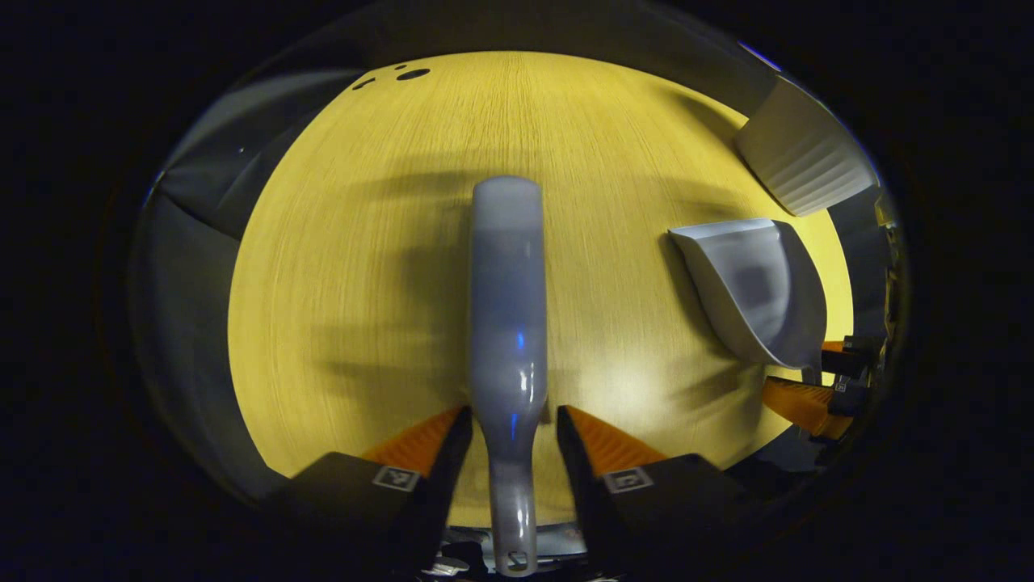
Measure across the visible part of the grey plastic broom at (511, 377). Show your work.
True span ~ 3.5 cm
Opposite edges: (469, 377), (546, 377)
Span in the image = 546 - 469 = 77 px
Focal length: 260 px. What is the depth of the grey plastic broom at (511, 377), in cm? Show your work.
Distance from the camera = focal length * true span / span in the image = 260 * 3.5 / 77 = 11.8 cm
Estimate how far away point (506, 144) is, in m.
0.186
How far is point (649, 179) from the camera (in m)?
0.187
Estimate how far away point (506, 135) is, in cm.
18.9
